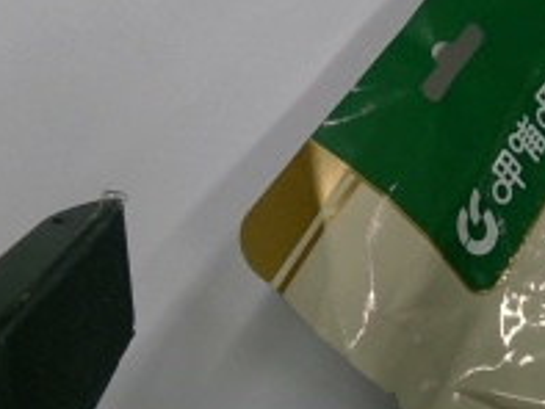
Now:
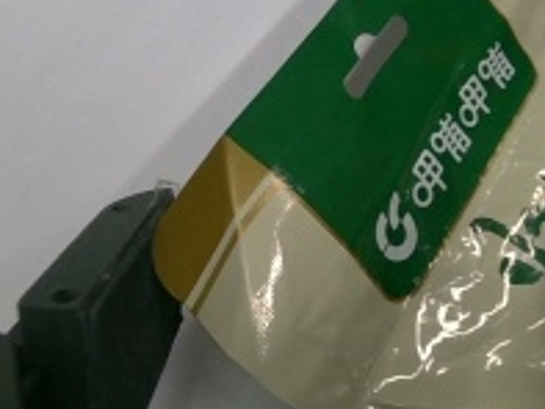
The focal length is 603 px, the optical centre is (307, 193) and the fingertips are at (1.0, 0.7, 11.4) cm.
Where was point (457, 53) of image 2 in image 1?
[533, 59]
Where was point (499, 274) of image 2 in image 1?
out of view
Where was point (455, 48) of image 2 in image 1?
[530, 53]
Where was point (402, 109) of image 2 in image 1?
[480, 111]
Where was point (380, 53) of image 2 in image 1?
[457, 60]
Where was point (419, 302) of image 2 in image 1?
[502, 294]
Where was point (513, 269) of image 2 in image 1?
out of view
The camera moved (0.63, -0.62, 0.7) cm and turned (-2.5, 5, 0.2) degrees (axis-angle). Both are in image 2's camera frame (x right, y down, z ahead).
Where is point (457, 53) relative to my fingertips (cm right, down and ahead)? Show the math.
Match in image 1: (533, 59)
Lens distortion: small
Corrected for the turn = (533, 59) rotated by (2.5, -5, -0.2) degrees = (476, 35)
Parallax in x = 476 - 457 = 19 px
Pixels from centre = 476 - 307 = 169 px
Depth = (focal length * move right - pixels from centre * move ahead) / parallax = (603 * 0.63 - 169 * 0.7) / 19 = (379.89 - 118.3) / 19 = 261.59 / 19 = 13.8 cm
Right of the camera = (x - centre x) * depth / focal length = (457 - 307) * 13.8 / 603 = 3.4 cm
Down from the camera = (y - centre y) * depth / focal length = (53 - 193) * 13.8 / 603 = -3.2 cm
From the fingertips = (right, down, depth) - fingertips = (3.4, -3.2, 13.8) - (1.0, 0.7, 11.4) = (2.4, -3.9, 2.4) cm
Is that point where the fingertips would close? no
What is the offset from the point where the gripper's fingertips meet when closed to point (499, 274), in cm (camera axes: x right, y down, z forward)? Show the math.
Match in image 1: out of view, so can't triangulate
Depth by eye ≈ 12.0 cm
Right of the camera = (x - centre x) * depth / focal length = (499 - 307) * 12.0 / 603 = 3.8 cm
Down from the camera = (y - centre y) * depth / focal length = (274 - 193) * 12.0 / 603 = 1.6 cm
From the fingertips = (right, down, depth) - fingertips = (3.8, 1.6, 12.0) - (1.0, 0.7, 11.4) = (2.8, 0.9, 0.6) cm
Is that point where the fingertips would close? maybe
